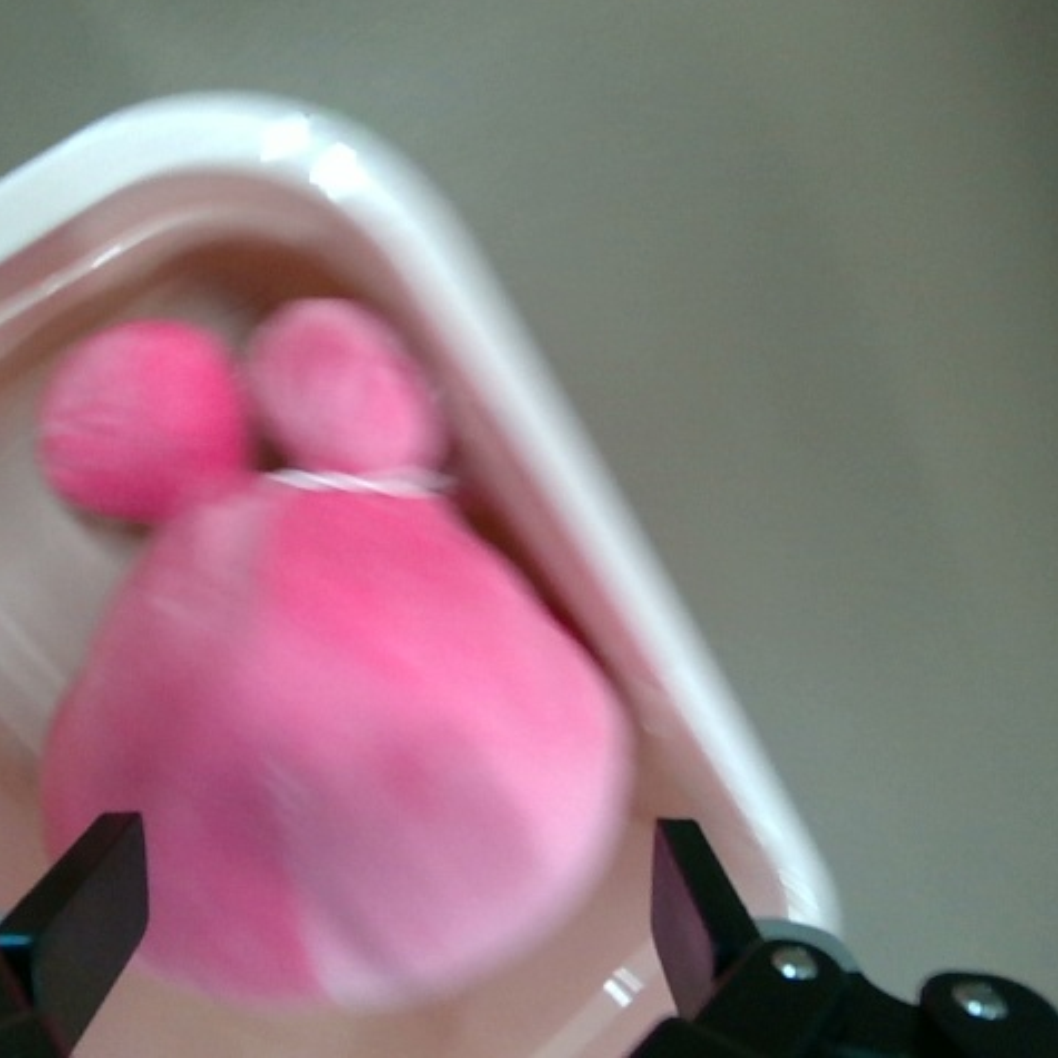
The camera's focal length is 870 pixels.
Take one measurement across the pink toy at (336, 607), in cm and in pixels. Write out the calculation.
Physical span ≈ 18.8 cm
Edges: (336, 301), (336, 1001)
Span in the image = 1001 - 301 = 700 px
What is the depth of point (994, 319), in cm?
40.9
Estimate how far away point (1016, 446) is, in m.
0.429
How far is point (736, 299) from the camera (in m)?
0.369
